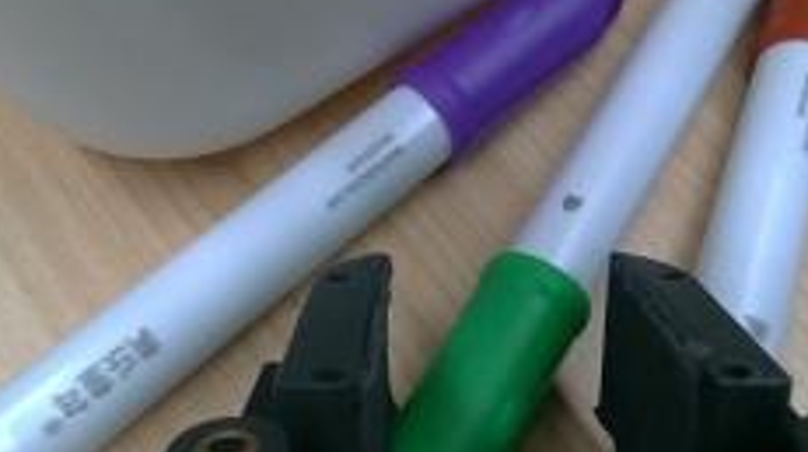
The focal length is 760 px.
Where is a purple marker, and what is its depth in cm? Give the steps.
Pixel: (19, 446)
Opposite edges: (242, 206), (299, 278)
Apparent size = sqrt((299 - 242)**2 + (278 - 206)**2) = 92 px
Actual size ~ 1.3 cm
Distance from the camera = focal length * actual size / apparent size = 760 * 1.3 / 92 = 10.7 cm
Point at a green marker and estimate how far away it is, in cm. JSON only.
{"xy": [522, 324], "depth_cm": 10.5}
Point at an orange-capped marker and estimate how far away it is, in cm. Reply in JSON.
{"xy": [750, 264], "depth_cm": 11.3}
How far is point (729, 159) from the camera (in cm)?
12.5
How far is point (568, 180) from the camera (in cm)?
11.7
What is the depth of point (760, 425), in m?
0.069
